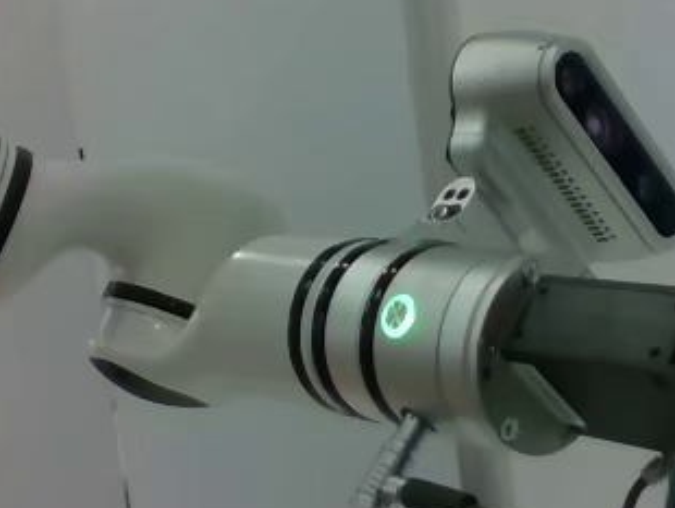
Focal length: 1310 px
How far off is the surface at (586, 201) from whoever took this picture? In cm, please. Leave out the unit. 42
Give the depth of the surface at (166, 304) relative to the camera. In cm, please. Leave out the unit. 48
Report the depth value at the surface at (44, 426). In cm, please. Leave out the unit. 138
the depth at the surface at (112, 149)? In cm, please. Leave out the unit. 145
